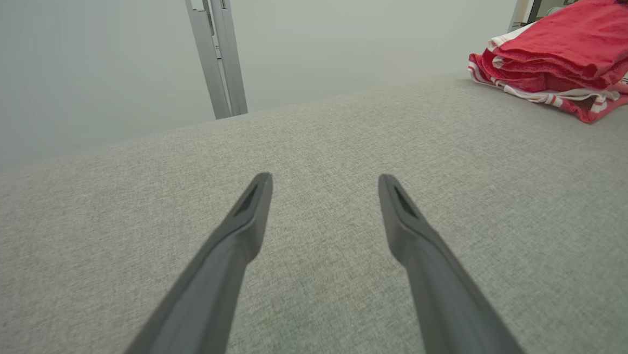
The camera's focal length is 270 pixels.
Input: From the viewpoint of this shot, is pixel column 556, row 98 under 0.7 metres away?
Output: Yes
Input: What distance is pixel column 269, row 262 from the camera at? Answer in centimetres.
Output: 14.9 centimetres
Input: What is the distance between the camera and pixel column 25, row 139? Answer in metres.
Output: 0.476 metres
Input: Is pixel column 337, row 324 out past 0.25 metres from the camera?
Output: No
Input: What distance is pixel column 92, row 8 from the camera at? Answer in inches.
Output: 16.6 inches
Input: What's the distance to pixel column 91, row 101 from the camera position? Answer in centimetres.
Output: 49.3 centimetres
